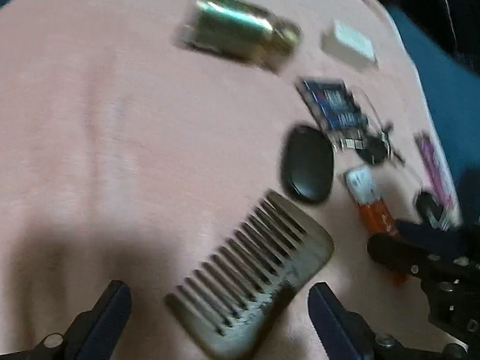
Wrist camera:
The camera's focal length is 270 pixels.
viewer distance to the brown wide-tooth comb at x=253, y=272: 137 mm
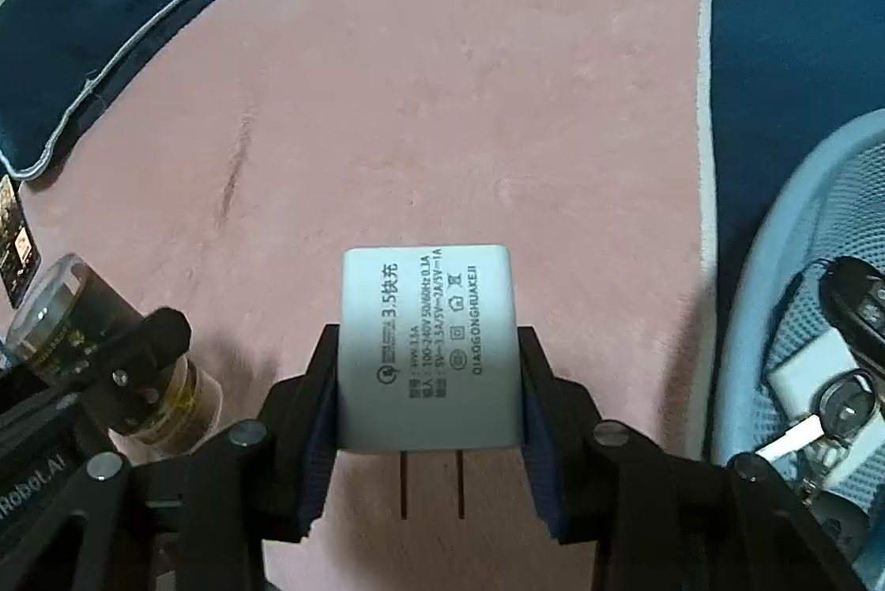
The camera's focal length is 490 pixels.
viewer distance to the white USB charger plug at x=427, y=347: 104 mm
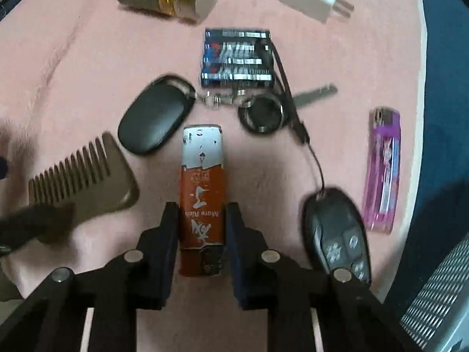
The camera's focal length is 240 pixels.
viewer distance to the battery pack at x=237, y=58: 144 mm
